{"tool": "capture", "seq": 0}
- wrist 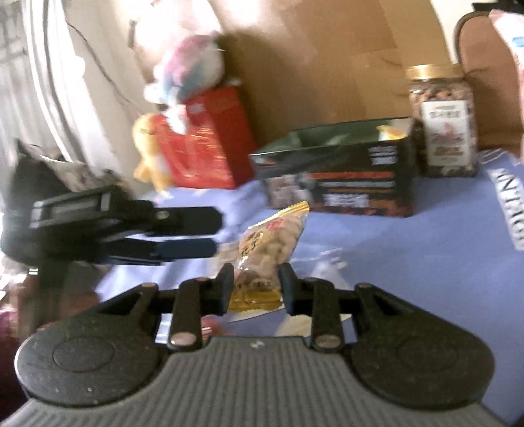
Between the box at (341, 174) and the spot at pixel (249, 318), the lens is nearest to the spot at pixel (249, 318).
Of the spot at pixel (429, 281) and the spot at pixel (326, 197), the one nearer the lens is the spot at pixel (429, 281).
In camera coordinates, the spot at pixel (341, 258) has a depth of 8.2 inches.
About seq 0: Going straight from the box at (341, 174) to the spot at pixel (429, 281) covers 5.7 inches.
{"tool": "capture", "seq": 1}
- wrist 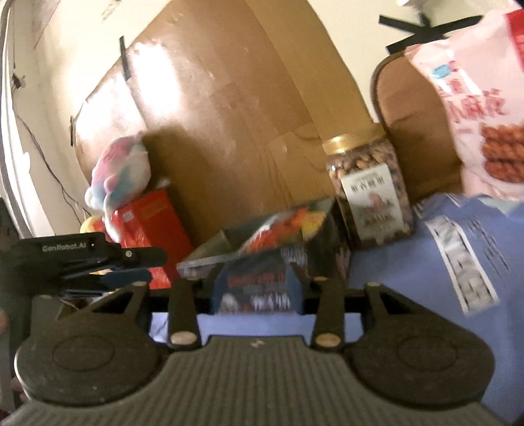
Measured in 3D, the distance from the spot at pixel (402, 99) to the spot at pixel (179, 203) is 18.9 inches.
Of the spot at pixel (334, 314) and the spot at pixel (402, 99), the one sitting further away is the spot at pixel (402, 99).
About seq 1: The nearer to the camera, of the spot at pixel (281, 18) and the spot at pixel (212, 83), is the spot at pixel (281, 18).
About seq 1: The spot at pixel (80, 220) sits 27.6 inches from the camera.
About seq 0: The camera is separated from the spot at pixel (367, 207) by 9.8 inches.
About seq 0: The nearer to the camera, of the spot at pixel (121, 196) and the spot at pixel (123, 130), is the spot at pixel (121, 196).
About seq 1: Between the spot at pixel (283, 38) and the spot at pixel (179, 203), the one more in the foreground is the spot at pixel (283, 38).
